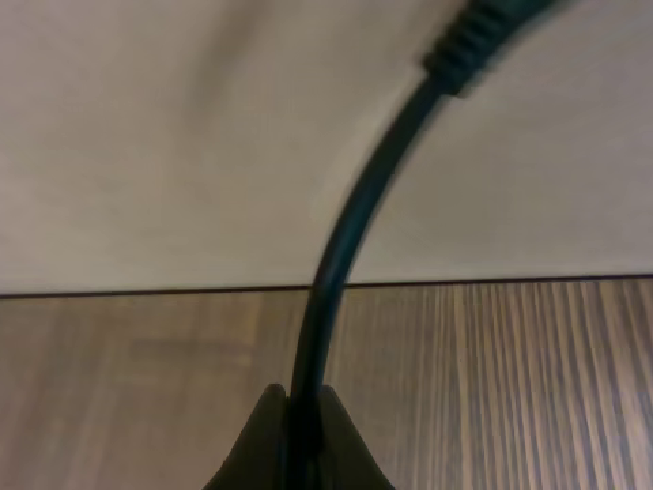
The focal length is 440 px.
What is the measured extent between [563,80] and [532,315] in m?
0.140

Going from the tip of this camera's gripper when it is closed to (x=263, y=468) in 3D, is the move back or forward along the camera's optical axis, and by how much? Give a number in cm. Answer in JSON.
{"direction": "back", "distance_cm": 3.5}

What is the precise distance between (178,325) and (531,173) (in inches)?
9.27

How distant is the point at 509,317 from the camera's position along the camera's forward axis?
0.230 m

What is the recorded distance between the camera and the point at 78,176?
0.176 metres

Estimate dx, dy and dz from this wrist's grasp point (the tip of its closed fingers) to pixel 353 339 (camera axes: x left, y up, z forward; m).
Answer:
(-0.020, -0.019, 0.157)

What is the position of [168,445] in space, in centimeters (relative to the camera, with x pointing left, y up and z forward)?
(9.6, -12.2, 26.2)

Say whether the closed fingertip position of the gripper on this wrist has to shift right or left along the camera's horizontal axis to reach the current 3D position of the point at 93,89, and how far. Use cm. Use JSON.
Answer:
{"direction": "left", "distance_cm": 6.6}

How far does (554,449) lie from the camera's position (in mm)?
201

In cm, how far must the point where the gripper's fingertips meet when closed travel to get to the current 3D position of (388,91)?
8.6

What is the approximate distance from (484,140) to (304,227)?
0.290ft

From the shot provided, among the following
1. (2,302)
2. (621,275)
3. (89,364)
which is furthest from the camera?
(2,302)

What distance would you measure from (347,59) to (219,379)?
21.5 centimetres

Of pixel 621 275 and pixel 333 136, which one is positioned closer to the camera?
pixel 333 136

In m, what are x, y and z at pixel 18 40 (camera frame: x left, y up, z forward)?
(0.084, 0.056, 0.114)

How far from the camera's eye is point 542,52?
0.364ft

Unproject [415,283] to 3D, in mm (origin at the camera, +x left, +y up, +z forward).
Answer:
(-51, -22, 258)

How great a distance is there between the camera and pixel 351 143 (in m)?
0.146

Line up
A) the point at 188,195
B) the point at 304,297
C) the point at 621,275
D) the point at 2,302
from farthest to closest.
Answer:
the point at 2,302 → the point at 304,297 → the point at 621,275 → the point at 188,195

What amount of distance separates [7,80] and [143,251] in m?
0.128

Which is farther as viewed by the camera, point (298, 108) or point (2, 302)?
point (2, 302)

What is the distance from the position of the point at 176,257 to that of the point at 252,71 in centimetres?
15.4

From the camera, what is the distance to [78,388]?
11.91 inches

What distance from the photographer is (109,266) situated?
0.270m

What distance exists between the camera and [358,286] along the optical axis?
0.266 m

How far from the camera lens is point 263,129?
143 mm
